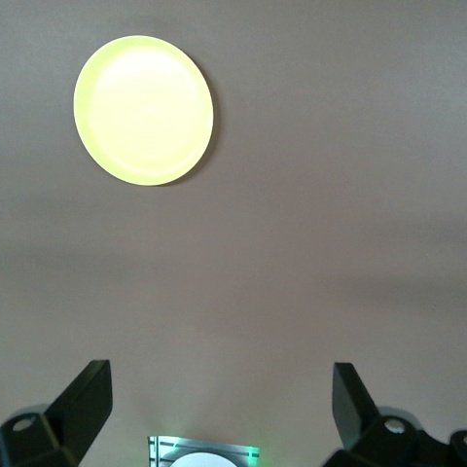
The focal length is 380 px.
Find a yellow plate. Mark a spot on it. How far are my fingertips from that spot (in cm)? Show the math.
Where the fingertips would meet: at (226, 372), depth ~ 16.4 cm
Yellow plate: at (143, 110), depth ~ 49.6 cm
Ahead = object depth - fingertip depth = 49.6 - 16.4 = 33.2 cm
Right of the fingertips ~ -13.2 cm
Down from the fingertips ~ -22.5 cm
Total distance = sqrt(ahead**2 + right**2 + down**2) = sqrt(33.2**2 + (-13.2)**2 + (-22.5)**2) = 42.2 cm
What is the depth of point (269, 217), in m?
0.526
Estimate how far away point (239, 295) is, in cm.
56.3
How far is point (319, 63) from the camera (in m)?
0.466
